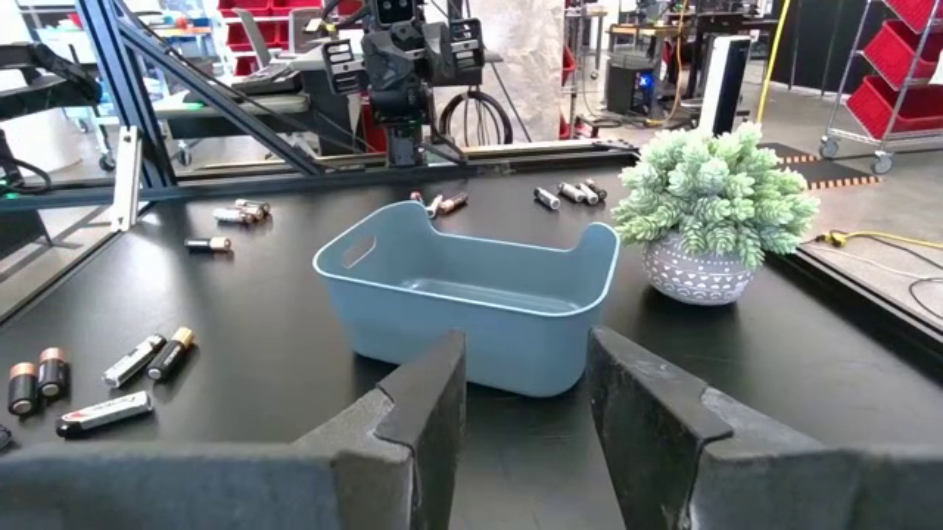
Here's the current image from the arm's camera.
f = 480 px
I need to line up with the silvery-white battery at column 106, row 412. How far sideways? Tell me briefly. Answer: Maybe 24.9 cm to the left.
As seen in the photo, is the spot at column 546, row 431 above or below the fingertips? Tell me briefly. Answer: In the photo, the spot at column 546, row 431 is below the fingertips.
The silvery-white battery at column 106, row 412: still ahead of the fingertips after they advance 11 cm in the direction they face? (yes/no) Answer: yes
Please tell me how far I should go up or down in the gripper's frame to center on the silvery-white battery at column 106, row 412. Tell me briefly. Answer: Roughly 14.0 cm down.
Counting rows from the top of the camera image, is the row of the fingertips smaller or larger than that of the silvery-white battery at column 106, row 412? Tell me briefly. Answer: The row number is smaller for the fingertips.
